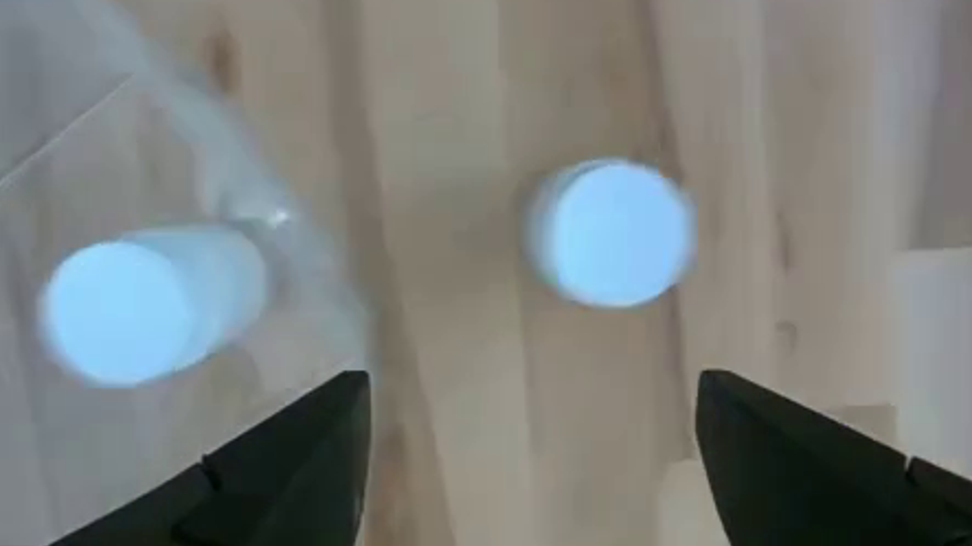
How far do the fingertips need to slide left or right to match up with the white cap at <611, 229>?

right by 0.021 metres

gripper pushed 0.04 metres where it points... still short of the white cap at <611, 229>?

yes

